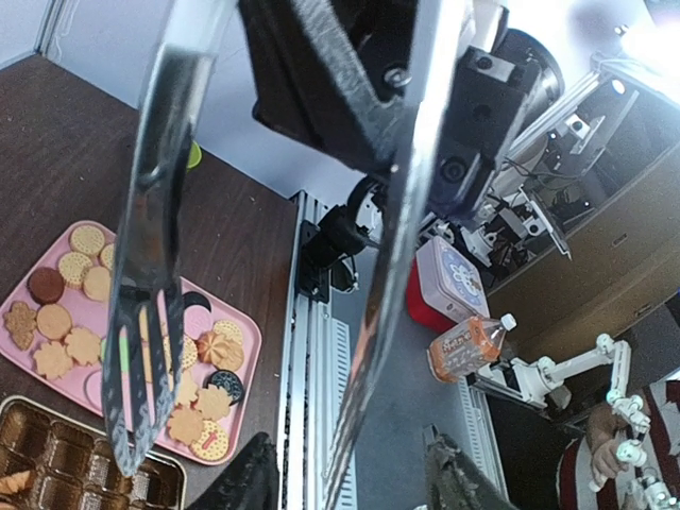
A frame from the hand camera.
Query: What is the true 3D distance from the surface at (x=193, y=454) to the surface at (x=254, y=366)? Give it in centimeters. Tell me briefly.
Result: Best guess: 14.8 centimetres.
Query: How much larger is the depth of the surface at (x=616, y=257) than that of the surface at (x=72, y=264)? Give it in centimeters. Tell me briefly.
Result: Just about 187.0 centimetres.
Query: I'm wondering how far the surface at (x=616, y=257) is from the surface at (x=72, y=264). Give it in centimeters. Tell me briefly.
Result: 301.9 centimetres or so.
Query: What's the camera-distance offset of the surface at (x=242, y=279) beyond the surface at (x=193, y=454)? Give it in centimeters. Tell me briefly.
Result: 21.8 centimetres farther.
Query: distance from the surface at (x=81, y=90) to the surface at (x=242, y=279)? Give it in centimeters. Tell me briefly.
Result: Just about 50.9 centimetres.
Query: i need the depth for the surface at (x=81, y=90)
Give it in centimeters. Tell me briefly.
Result: Estimated at 50.5 centimetres.
